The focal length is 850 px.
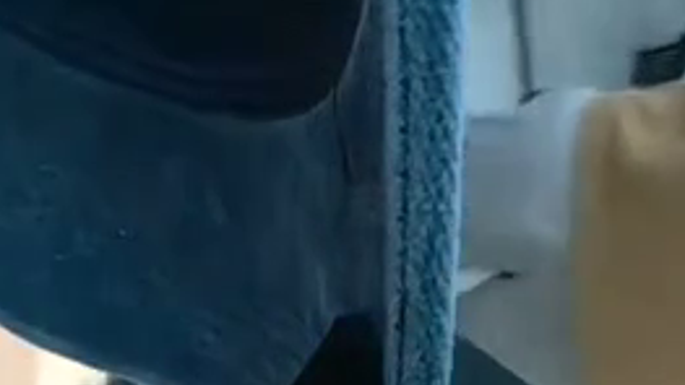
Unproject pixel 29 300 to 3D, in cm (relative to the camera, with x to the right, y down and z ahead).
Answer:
(-6.1, 2.1, 16.2)

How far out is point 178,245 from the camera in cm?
15.2

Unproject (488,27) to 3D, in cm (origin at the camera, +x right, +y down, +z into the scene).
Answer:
(41.7, -47.5, 245.0)

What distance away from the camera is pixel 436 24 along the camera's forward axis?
0.239ft

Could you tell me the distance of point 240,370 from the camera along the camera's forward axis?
14.5cm

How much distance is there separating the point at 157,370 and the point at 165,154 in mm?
40

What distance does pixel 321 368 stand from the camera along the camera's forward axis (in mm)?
88

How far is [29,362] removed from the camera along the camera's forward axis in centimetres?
47.8

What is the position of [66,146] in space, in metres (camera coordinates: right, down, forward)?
(-0.053, -0.009, 0.159)

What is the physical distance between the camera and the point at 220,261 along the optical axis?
146 mm

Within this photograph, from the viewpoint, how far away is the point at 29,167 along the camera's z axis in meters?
0.161

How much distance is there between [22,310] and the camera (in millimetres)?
162

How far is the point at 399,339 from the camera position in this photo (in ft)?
0.266

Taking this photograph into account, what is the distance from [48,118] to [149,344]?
0.155 ft

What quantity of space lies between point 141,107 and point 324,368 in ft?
0.265
